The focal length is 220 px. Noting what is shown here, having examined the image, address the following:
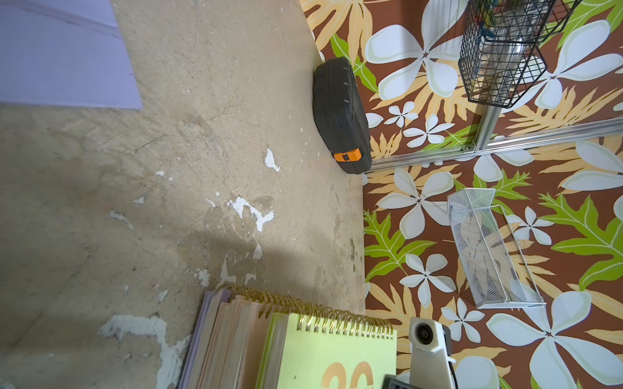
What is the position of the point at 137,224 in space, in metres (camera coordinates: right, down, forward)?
(-0.096, 0.016, 0.120)

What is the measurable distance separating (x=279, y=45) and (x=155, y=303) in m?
0.307

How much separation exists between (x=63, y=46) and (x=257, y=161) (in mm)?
145

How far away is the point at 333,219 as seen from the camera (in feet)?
1.444

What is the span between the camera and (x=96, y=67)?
10.7cm

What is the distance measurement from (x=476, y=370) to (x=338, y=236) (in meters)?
0.478

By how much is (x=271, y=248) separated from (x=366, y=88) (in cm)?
51.4

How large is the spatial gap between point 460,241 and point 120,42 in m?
0.755

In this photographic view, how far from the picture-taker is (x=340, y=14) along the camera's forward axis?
440 millimetres

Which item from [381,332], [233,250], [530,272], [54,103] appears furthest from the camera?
[530,272]

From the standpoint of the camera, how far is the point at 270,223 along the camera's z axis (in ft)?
0.779

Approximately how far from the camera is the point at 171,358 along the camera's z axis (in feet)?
0.426

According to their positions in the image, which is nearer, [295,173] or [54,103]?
[54,103]

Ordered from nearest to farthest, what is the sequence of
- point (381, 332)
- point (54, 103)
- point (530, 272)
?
point (54, 103)
point (381, 332)
point (530, 272)

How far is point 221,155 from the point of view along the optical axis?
18.2cm

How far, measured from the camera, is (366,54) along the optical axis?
1.663 feet

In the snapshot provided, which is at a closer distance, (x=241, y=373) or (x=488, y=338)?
(x=241, y=373)

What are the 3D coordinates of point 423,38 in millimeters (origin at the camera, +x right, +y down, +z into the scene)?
(242, -314, 466)

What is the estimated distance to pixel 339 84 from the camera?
0.376 meters

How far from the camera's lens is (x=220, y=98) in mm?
187

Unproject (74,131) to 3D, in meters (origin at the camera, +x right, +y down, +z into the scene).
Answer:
(-0.110, -0.028, 0.101)

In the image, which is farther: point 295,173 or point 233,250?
point 295,173

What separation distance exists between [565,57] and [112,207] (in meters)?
0.786
